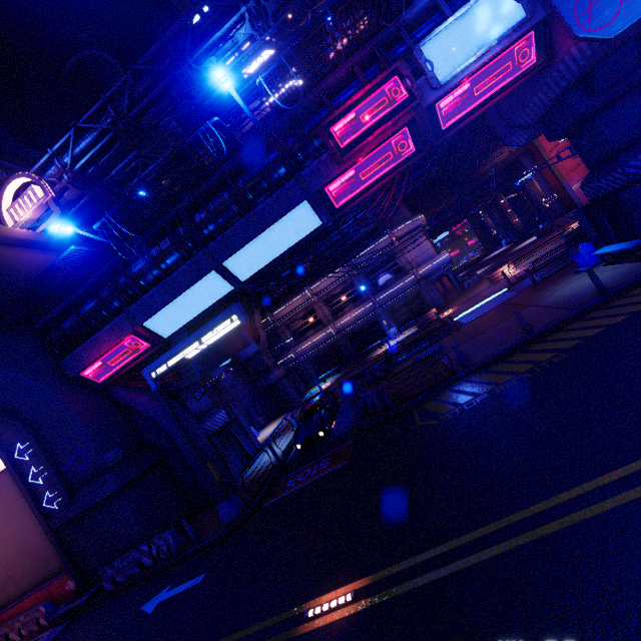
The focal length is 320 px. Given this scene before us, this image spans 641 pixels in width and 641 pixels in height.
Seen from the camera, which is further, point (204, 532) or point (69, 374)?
point (69, 374)

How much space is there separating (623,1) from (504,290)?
15.6 meters

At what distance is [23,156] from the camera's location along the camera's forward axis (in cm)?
3225

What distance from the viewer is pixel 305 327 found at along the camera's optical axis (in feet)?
115

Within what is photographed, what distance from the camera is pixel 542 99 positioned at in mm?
13805

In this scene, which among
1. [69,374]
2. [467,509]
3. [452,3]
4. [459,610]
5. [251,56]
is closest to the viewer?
[459,610]

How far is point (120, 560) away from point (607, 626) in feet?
57.1

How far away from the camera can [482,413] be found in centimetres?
968

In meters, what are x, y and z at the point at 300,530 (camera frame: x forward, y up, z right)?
(9.66, -6.32, -0.59)

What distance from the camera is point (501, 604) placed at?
4598mm

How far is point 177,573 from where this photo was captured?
12.0m

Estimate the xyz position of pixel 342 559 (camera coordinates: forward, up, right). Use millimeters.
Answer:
(7426, -5535, 499)

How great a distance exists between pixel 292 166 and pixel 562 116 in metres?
12.1

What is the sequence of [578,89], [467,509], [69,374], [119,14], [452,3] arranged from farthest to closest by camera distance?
[119,14] → [69,374] → [578,89] → [452,3] → [467,509]

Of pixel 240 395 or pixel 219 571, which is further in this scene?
pixel 240 395

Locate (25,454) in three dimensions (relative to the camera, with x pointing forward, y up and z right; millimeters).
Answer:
(16172, -6747, -14883)

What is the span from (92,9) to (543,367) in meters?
78.9

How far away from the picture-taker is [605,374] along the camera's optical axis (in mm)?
7945

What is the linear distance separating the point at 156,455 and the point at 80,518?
398 cm

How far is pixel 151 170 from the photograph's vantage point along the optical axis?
91.1 feet

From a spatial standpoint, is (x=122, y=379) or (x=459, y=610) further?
(x=122, y=379)

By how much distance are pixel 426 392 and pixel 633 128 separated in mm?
13544

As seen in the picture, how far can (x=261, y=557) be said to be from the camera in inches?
376
